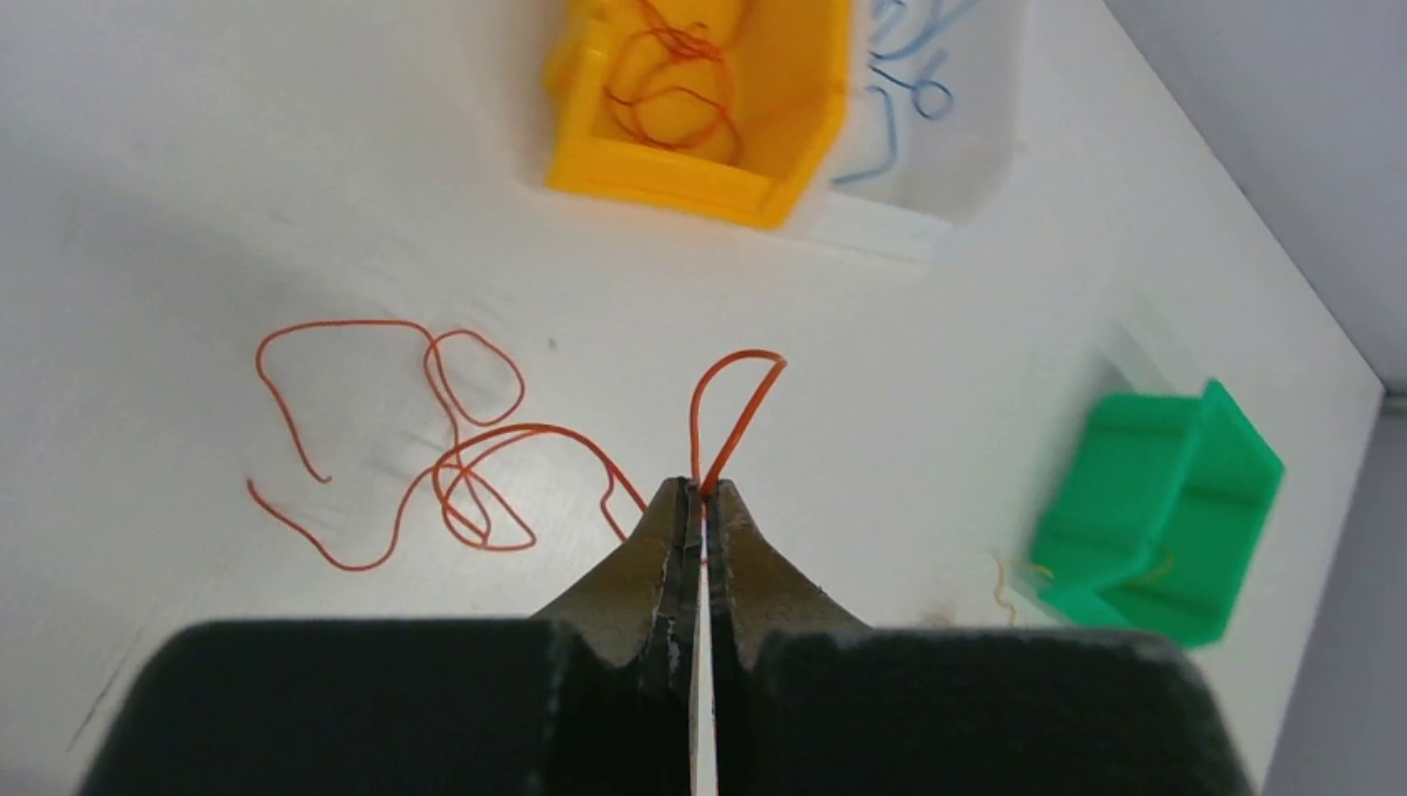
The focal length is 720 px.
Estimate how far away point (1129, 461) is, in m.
0.491
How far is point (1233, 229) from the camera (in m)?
0.617
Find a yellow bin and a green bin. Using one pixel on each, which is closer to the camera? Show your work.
Yellow bin: at (735, 178), depth ~ 33.6 cm
Green bin: at (1155, 514), depth ~ 45.3 cm
Compare the depths: 33.6 < 45.3
Closer to the camera: yellow bin
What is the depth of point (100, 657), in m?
0.272
